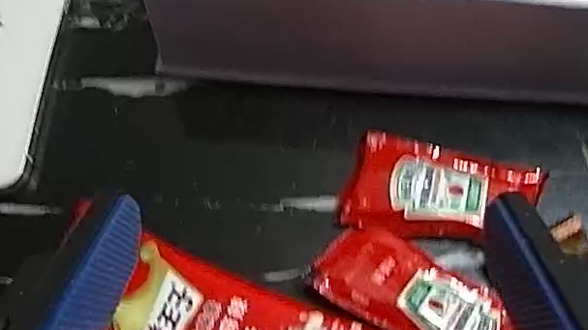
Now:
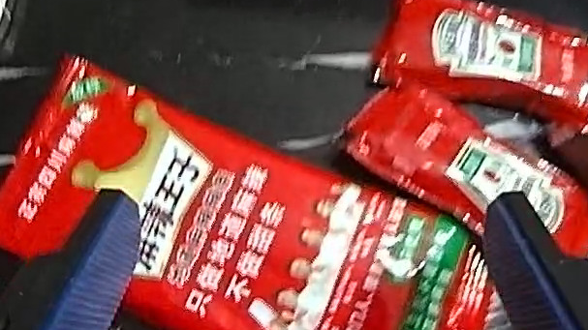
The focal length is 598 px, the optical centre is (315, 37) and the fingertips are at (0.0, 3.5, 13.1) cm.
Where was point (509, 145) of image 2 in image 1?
[456, 274]
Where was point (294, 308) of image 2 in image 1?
out of view
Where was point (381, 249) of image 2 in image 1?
out of view
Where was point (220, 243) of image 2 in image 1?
out of view
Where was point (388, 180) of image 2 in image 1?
[347, 309]
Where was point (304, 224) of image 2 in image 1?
out of view
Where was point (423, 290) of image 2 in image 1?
out of view
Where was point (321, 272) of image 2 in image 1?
out of view
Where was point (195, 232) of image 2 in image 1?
out of view
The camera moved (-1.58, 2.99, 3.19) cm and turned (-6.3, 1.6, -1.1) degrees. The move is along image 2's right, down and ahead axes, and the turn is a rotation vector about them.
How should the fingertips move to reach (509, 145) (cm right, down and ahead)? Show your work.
In image 1: (456, 274)
Lens distortion: noticeable, but triangulation still works here
Without the rotation = (456, 274) rotated by (6.3, -1.6, 1.1) degrees = (430, 202)
Shift in x = 430 - 509 = -79 px
Pixels from centre = 430 - 315 = 115 px
Depth = (focal length · move right - pixels from centre · move ahead) / shift = (598 · (-1.58) - 115 · 3.19) / (-79) = (-944.84 - 366.85) / (-79) = -1311.69 / (-79) = 16.6 cm
Right of the camera ≈ 5.7 cm
Down from the camera ≈ 3.2 cm
From the fingertips = (right, down, depth) - fingertips = (5.7, 3.2, 16.6) - (0.0, 3.5, 13.1) = (5.7, -0.3, 3.5) cm
Between the fingers? no
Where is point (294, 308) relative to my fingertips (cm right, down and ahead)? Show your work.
In image 1: out of view, so can't triangulate
Estimated depth ≈ 13.6 cm
Right of the camera ≈ -0.5 cm
Down from the camera ≈ 6.7 cm
From the fingertips = (right, down, depth) - fingertips = (-0.5, 6.7, 13.6) - (0.0, 3.5, 13.1) = (-0.5, 3.2, 0.5) cm
Between the fingers? no
